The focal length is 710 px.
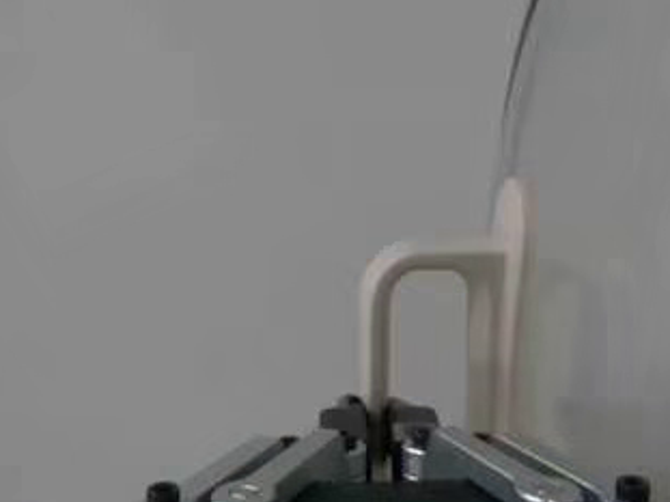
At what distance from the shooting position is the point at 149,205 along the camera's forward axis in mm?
587

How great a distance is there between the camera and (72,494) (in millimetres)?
658

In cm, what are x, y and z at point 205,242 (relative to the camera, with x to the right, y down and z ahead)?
(-10.7, -0.7, 58.9)

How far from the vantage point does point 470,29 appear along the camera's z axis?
1.737ft

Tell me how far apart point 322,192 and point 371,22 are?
136 mm

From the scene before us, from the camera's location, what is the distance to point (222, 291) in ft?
1.962

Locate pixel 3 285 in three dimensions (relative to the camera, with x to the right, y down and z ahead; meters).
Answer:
(-0.288, 0.030, 0.614)

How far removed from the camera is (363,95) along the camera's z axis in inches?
21.62

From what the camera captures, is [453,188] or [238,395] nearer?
[453,188]

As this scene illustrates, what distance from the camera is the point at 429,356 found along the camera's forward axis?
591mm

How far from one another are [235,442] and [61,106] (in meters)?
0.322

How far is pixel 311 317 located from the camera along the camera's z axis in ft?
1.951

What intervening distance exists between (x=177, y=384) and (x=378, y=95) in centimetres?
30.2

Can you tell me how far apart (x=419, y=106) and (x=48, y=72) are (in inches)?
11.70

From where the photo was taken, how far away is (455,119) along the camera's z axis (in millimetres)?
546

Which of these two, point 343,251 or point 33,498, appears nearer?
point 343,251

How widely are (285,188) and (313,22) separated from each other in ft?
0.427

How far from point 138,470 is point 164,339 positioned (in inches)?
5.20

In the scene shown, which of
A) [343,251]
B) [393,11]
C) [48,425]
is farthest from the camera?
[48,425]

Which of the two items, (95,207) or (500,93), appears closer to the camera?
(500,93)

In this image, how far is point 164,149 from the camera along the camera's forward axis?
22.61 inches

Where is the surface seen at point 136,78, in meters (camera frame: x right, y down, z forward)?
(-0.158, -0.137, 0.563)

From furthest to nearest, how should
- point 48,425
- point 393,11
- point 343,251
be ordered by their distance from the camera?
point 48,425 → point 343,251 → point 393,11
